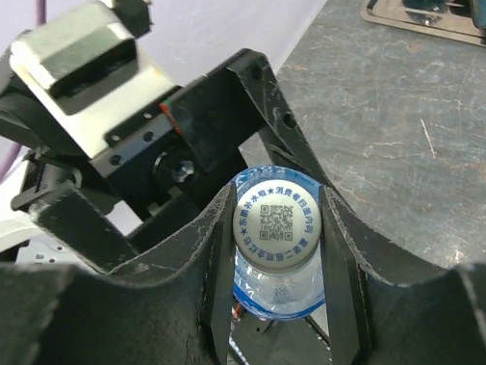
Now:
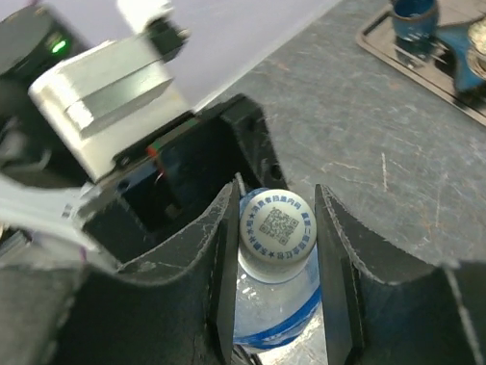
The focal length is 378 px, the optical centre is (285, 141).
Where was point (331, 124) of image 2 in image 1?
[361, 107]
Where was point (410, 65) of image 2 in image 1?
[426, 22]
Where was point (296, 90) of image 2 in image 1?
[318, 85]
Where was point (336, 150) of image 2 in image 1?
[373, 131]
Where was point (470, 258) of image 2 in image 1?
out of view
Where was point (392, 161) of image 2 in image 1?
[433, 124]
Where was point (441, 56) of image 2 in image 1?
[455, 0]
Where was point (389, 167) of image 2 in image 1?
[431, 131]
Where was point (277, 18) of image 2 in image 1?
[282, 24]
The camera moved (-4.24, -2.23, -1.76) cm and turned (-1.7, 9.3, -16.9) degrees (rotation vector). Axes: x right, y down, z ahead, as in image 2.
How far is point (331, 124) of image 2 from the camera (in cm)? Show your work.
In image 1: (361, 107)
Lens distortion: small
Corrected for the turn = (361, 107) rotated by (1.7, -9.3, 16.9) degrees = (308, 111)
Disparity in x = 308 − 331 = -23 px
Pixels from centre = 308 − 285 = 23 px
Depth = (focal length × move right − pixels from centre × move ahead) / disparity = (378 × (-4.24) − 23 × (-1.76)) / (-23) = (-1602.72 − (-40.48)) / (-23) = -1562.24 / (-23) = 67.9 cm
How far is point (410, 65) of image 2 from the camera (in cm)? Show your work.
In image 1: (426, 22)
Lens distortion: small
Corrected for the turn = (426, 22) rotated by (1.7, -9.3, 16.9) degrees = (389, 52)
Disparity in x = 389 − 410 = -21 px
Pixels from centre = 389 − 285 = 104 px
Depth = (focal length × move right − pixels from centre × move ahead) / disparity = (378 × (-4.24) − 104 × (-1.76)) / (-21) = (-1602.72 − (-183.04)) / (-21) = -1419.68 / (-21) = 67.6 cm
